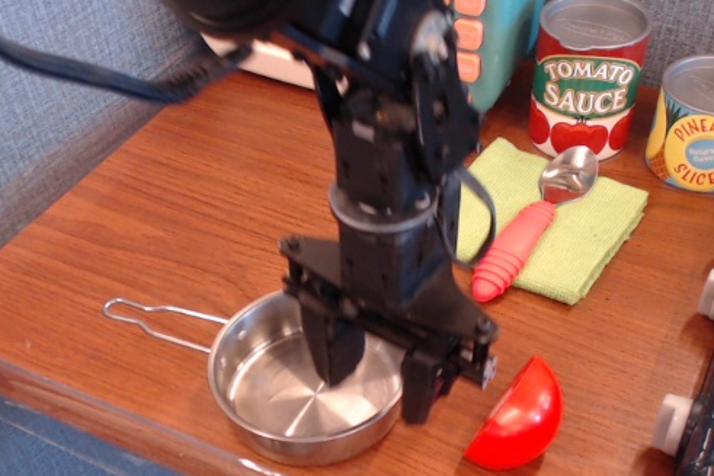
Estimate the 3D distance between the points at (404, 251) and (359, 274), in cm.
2.7
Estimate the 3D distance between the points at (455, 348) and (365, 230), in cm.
7.0
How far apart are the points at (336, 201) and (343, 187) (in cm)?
0.6
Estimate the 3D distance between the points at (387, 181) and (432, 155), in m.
0.020
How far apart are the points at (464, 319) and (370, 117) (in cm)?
8.9
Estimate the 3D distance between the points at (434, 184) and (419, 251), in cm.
3.6
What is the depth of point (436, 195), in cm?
32.6
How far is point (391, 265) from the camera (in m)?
0.332
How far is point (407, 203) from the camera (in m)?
0.313
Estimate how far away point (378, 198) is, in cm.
31.5
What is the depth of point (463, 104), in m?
0.302
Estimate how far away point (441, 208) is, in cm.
34.1
